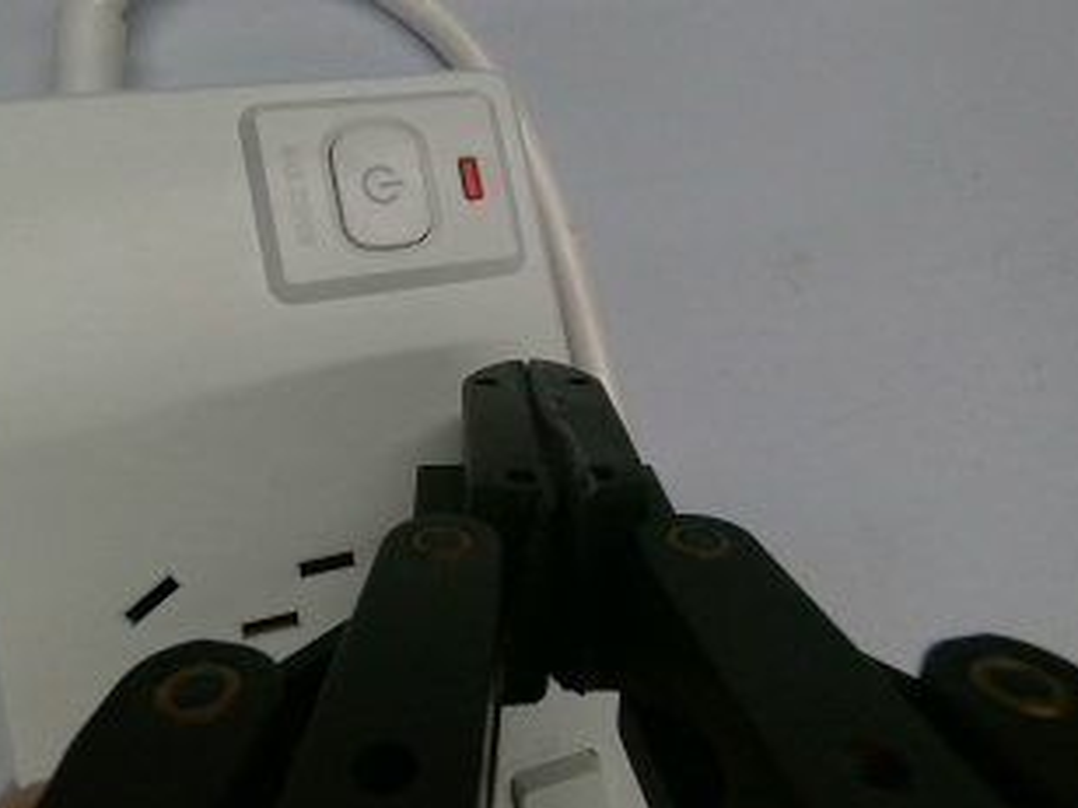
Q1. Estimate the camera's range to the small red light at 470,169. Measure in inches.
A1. 4.5 in

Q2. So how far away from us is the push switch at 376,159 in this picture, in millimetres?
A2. 111 mm

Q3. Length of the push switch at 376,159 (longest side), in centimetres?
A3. 1.8 cm

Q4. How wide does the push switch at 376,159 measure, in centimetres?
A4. 1.3 cm

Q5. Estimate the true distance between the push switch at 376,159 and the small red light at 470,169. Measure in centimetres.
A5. 1.4 cm

